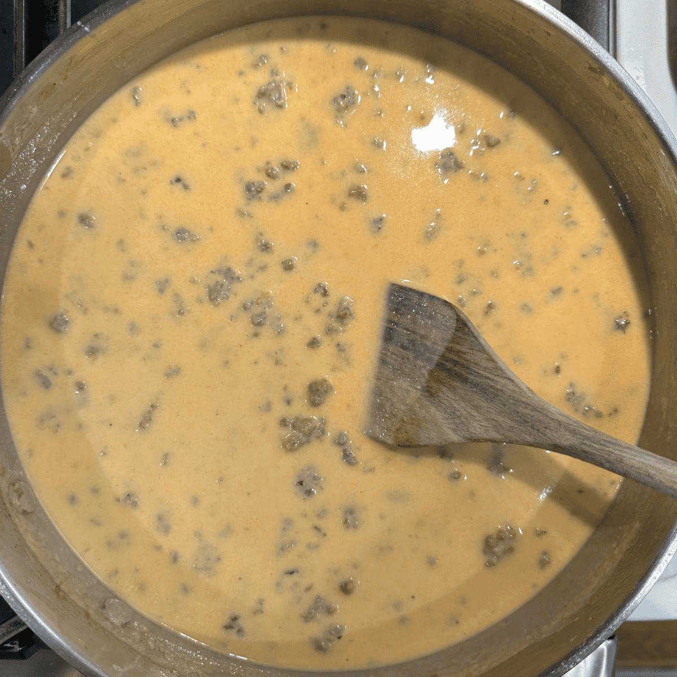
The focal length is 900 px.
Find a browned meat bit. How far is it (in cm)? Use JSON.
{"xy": [301, 431], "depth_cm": 37.8}
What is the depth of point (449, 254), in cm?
38.4
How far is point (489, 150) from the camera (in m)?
0.389
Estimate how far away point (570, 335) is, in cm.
38.6
